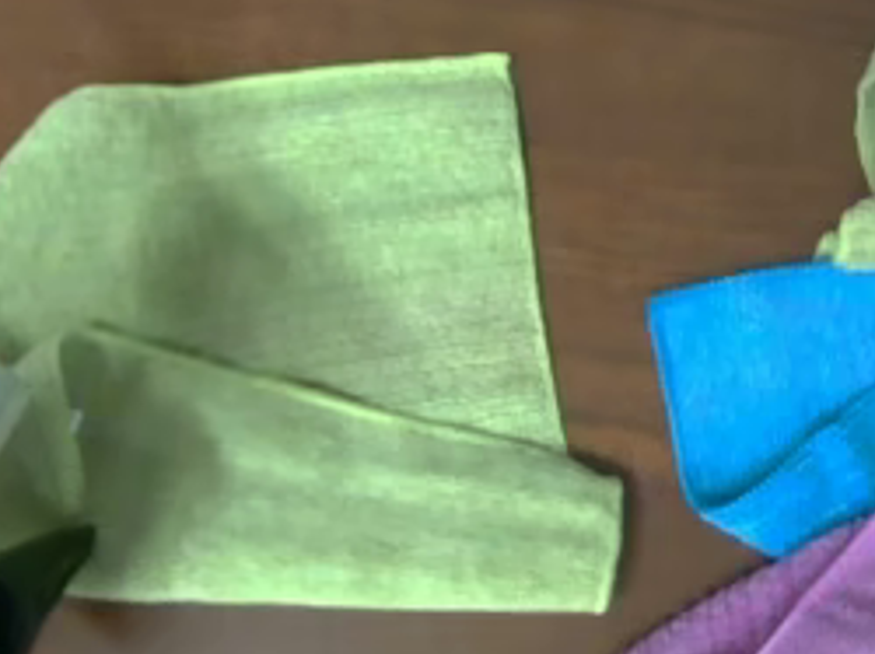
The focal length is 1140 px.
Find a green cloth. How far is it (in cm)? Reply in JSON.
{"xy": [236, 260], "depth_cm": 44.9}
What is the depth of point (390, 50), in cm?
46.9
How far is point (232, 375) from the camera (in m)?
0.437
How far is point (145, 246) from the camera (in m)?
0.452
